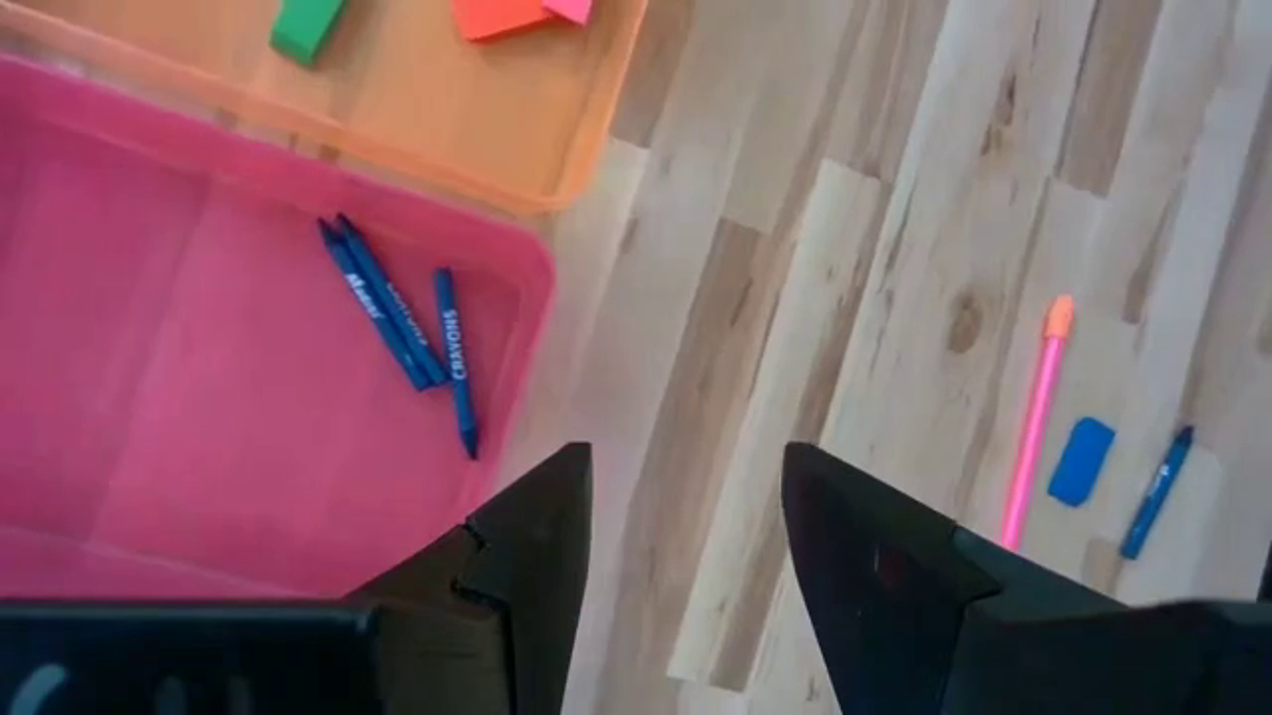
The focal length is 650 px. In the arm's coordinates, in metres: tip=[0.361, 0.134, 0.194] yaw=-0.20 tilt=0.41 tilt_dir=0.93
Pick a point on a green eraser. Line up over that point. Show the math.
Green eraser: pixel (293, 40)
Going straight down, the gripper lands at: (585, 412)
Gap right in the picture ~ -0.128 m
Gap up in the picture ~ 0.162 m
Picture right, in the arm's axes = (cos(yaw), sin(yaw)) = (cos(-0.20), sin(-0.20)) = (0.980, -0.199)
Picture up, in the arm's axes = (-sin(yaw), cos(yaw)) = (0.199, 0.980)
Move = gap right * picture right + gap up * picture up = -0.128 * (0.980, -0.199) + 0.162 * (0.199, 0.980) = (-0.093, 0.184) m
New position = tip + move = (0.361, 0.134) + (-0.093, 0.184) = (0.268, 0.318) m
Length of the move = sqrt((-0.093)**2 + 0.184**2) = 0.206 m
Lined up to begin with (within 0.02 m)? 0.206 >= 0.02, so no
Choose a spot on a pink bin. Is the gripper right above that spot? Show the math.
Pink bin: pixel (235, 465)
Going straight down, the gripper lands at: (585, 412)
Gap right in the picture ~ -0.155 m
Gap up in the picture ~ -0.022 m
Picture right, in the arm's axes = (cos(yaw), sin(yaw)) = (cos(-0.20), sin(-0.20)) = (0.980, -0.199)
Picture up, in the arm's axes = (-sin(yaw), cos(yaw)) = (0.199, 0.980)
Move = gap right * picture right + gap up * picture up = -0.155 * (0.980, -0.199) + (-0.022) * (0.199, 0.980) = (-0.156, 0.009) m
New position = tip + move = (0.361, 0.134) + (-0.156, 0.009) = (0.205, 0.143) m
Length of the move = sqrt((-0.156)**2 + 0.009**2) = 0.156 m
Lined up (within 0.02 m)? 0.156 >= 0.02, so no
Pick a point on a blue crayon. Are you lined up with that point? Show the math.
Blue crayon: pixel (444, 281)
Going straight down, the gripper lands at: (585, 412)
Gap right in the picture ~ -0.065 m
Gap up in the picture ~ 0.060 m
Picture right, in the arm's axes = (cos(yaw), sin(yaw)) = (cos(-0.20), sin(-0.20)) = (0.980, -0.199)
Picture up, in the arm's axes = (-sin(yaw), cos(yaw)) = (0.199, 0.980)
Move = gap right * picture right + gap up * picture up = -0.065 * (0.980, -0.199) + 0.060 * (0.199, 0.980) = (-0.052, 0.072) m
New position = tip + move = (0.361, 0.134) + (-0.052, 0.072) = (0.309, 0.206) m
Length of the move = sqrt((-0.052)**2 + 0.072**2) = 0.089 m
Lined up (within 0.02 m)? 0.089 >= 0.02, so no
